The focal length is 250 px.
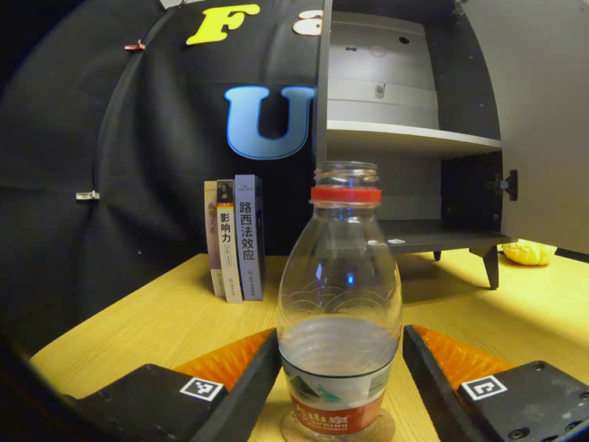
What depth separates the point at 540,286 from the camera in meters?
0.328

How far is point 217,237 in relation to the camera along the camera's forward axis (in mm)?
459

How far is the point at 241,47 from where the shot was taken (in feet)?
2.355

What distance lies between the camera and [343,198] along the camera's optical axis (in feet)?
0.342

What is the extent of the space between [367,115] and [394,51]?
300mm

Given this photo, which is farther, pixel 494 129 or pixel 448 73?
pixel 448 73

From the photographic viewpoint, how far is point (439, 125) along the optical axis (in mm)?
575

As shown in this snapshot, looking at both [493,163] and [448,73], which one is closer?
[493,163]

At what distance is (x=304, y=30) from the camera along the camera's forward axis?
0.732m

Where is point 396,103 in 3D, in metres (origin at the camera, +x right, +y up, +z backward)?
(0.272, 0.376, -0.581)

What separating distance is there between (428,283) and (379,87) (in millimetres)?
600

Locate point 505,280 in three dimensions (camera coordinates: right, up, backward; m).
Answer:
(0.473, -0.166, -0.406)

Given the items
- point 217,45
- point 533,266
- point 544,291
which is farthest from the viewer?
point 217,45

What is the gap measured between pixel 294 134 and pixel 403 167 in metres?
0.373

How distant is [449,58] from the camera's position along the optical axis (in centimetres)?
45.4

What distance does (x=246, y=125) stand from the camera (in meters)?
0.757

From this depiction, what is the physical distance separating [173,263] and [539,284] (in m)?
1.096

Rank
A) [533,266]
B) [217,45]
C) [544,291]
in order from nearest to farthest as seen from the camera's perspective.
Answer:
[544,291]
[533,266]
[217,45]

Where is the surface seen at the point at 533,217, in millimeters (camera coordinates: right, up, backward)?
(378, 3, -263)

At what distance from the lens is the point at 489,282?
1.237 feet

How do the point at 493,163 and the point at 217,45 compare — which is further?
the point at 217,45

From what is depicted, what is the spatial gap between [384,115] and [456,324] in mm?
595

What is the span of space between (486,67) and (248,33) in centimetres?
86.5
